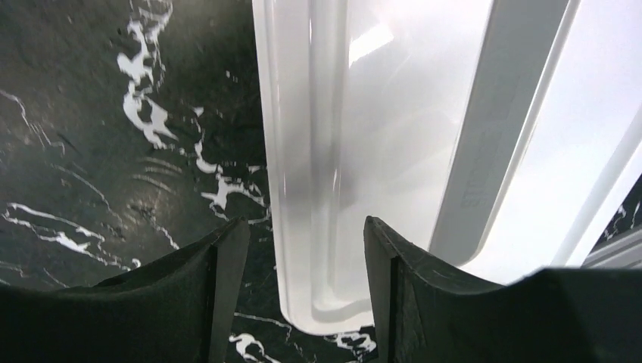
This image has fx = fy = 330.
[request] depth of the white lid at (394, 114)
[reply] 151 mm
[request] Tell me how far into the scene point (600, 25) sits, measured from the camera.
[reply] 137 mm
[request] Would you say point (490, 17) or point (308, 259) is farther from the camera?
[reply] point (308, 259)
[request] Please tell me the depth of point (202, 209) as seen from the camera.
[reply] 179 mm
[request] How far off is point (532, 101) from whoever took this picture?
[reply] 152 mm
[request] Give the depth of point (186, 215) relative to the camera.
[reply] 179 mm
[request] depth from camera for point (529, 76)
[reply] 146 mm
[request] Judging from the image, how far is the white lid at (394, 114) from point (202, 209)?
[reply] 112 mm
